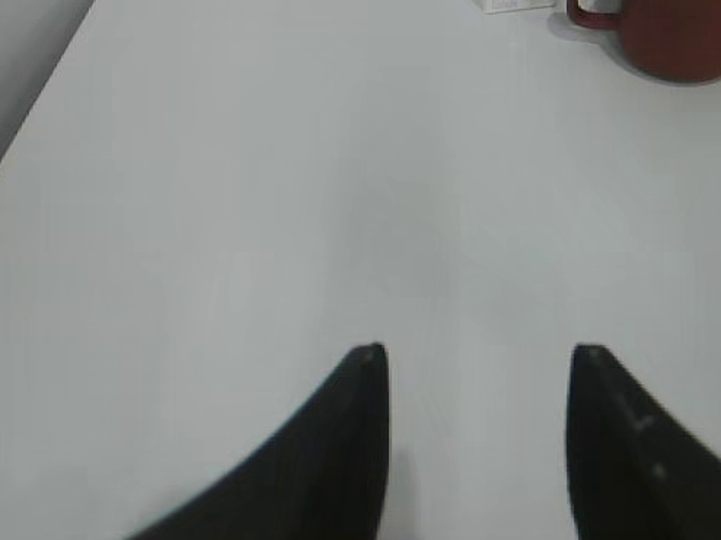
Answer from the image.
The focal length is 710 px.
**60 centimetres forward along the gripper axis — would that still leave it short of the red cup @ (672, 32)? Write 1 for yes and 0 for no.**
0

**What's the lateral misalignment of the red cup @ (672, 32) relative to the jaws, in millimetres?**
right: 121 millimetres

